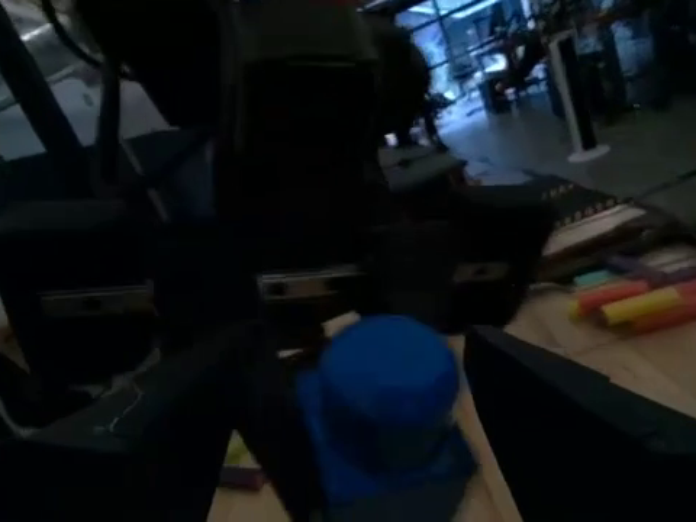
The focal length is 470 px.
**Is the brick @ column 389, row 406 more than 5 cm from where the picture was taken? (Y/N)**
Y.

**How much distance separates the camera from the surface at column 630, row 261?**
The camera is 64.7 cm from the surface at column 630, row 261.

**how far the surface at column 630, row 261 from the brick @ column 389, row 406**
Approximately 66.5 cm.

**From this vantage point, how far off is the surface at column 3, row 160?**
It's roughly 300.1 cm from the lens.

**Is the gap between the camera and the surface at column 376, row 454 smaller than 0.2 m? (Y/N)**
Y.

